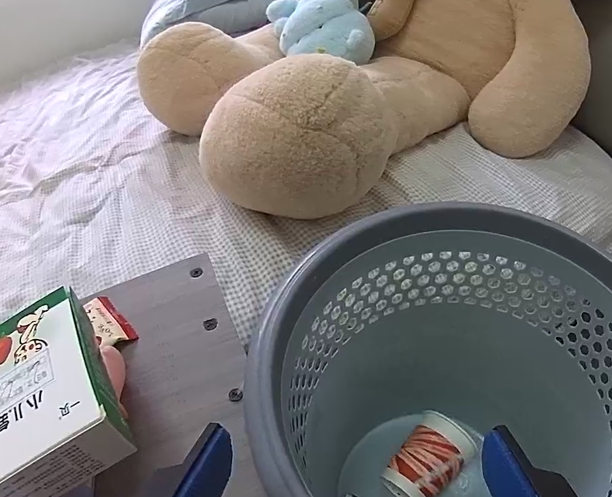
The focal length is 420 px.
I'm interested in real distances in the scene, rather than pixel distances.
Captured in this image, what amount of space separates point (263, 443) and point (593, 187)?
0.649 m

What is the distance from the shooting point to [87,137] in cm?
70.5

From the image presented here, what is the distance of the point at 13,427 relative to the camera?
119mm

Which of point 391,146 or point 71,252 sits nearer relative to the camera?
point 391,146

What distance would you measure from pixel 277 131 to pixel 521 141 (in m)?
0.438

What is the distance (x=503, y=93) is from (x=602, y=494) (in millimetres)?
579

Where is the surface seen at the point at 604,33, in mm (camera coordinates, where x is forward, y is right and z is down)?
(558, 525, -440)

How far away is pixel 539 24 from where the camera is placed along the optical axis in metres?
0.538

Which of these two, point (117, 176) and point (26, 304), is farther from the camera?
point (117, 176)

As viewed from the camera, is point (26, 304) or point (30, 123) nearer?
point (26, 304)

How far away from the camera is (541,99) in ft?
1.815

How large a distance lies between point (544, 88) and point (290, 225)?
0.455m

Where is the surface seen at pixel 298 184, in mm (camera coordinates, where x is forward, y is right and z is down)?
(369, -7, -57)

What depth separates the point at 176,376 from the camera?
21.8cm

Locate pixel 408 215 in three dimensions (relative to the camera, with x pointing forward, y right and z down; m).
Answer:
(0.271, 0.067, -0.023)

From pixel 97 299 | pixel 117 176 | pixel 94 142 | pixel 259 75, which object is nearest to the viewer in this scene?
pixel 97 299

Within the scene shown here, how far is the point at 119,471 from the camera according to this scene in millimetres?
176

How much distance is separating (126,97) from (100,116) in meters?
0.095

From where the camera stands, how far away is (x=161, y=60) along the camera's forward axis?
1.801ft

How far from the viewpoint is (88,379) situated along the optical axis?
133 mm

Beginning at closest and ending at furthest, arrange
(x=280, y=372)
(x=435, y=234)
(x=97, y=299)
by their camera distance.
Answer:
(x=280, y=372), (x=97, y=299), (x=435, y=234)

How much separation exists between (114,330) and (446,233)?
0.229 meters

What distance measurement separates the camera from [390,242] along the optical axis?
10.90 inches
